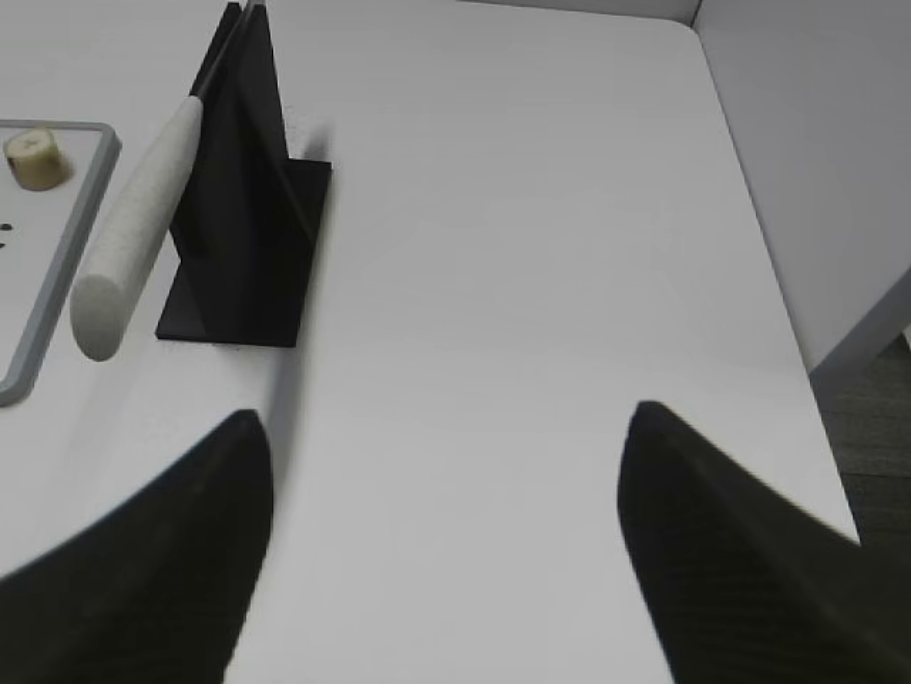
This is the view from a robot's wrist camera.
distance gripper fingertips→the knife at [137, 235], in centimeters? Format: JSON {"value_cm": 18.2}
